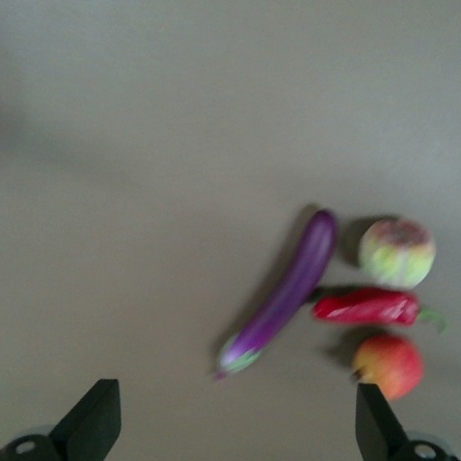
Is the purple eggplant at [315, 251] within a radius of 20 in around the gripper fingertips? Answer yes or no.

yes

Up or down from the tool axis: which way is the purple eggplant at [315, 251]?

up

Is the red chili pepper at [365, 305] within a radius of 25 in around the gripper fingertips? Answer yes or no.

yes

